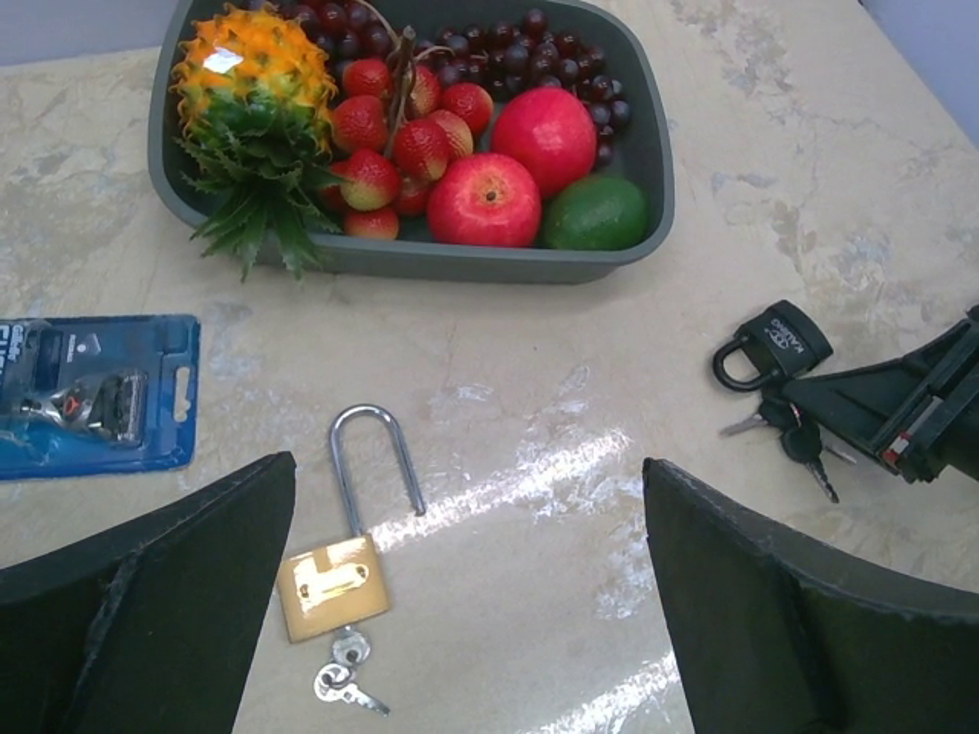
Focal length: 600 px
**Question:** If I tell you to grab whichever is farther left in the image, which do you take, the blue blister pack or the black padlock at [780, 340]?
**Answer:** the blue blister pack

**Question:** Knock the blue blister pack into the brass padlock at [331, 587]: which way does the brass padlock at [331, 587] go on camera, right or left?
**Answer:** right

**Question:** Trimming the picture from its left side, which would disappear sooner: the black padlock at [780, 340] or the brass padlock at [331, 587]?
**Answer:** the brass padlock

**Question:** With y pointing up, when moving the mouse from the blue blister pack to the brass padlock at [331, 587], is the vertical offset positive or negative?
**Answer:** negative

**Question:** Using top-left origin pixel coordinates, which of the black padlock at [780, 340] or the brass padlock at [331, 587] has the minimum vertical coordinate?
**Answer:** the black padlock

